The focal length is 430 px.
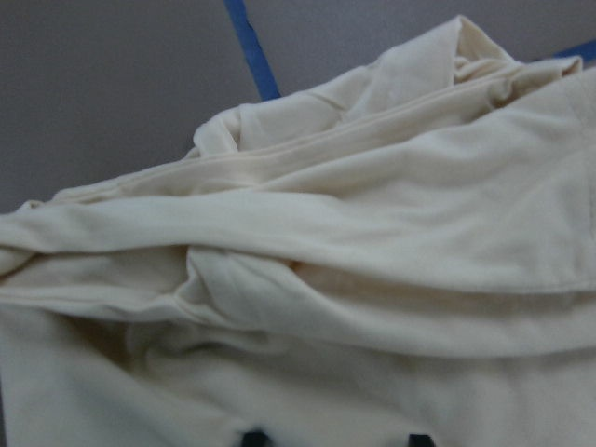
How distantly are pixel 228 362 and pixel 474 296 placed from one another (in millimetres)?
98

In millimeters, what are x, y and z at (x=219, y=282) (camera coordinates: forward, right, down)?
(155, -29, 22)

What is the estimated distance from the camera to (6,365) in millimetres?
162

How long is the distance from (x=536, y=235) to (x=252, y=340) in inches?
4.51

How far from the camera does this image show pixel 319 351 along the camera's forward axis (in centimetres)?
16.7

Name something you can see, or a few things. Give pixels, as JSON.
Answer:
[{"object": "folds", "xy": [372, 233]}]

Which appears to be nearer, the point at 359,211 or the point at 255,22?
the point at 359,211

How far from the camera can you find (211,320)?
15.9 centimetres

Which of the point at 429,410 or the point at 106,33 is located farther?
the point at 106,33

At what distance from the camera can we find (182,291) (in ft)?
0.520

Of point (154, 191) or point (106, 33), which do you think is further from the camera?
point (106, 33)

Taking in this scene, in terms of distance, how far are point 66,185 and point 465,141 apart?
0.625 feet

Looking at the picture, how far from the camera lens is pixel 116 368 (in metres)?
0.167

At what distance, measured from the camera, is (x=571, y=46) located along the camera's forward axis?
214mm

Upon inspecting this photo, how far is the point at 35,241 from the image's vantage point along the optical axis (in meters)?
0.157

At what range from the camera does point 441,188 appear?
6.89 inches

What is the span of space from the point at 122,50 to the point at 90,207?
0.394 ft

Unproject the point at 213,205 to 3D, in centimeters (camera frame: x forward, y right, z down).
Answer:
(16.3, -3.2, -0.6)
